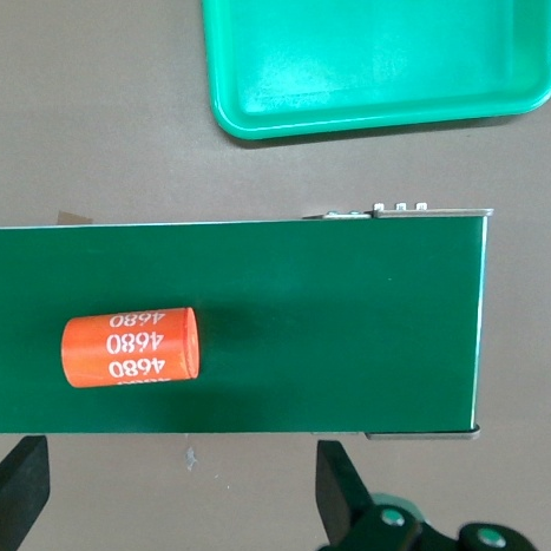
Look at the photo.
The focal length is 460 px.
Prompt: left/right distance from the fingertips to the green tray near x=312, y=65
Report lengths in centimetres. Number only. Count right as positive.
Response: +8.7

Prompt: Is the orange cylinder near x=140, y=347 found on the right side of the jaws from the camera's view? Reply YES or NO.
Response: NO

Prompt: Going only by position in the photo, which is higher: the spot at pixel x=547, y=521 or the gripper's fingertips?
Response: the gripper's fingertips

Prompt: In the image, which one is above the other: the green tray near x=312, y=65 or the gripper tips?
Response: the green tray near x=312, y=65

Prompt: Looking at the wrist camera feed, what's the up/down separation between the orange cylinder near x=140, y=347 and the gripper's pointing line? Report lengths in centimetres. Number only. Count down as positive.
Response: -1.2

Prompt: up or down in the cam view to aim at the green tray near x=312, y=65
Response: up

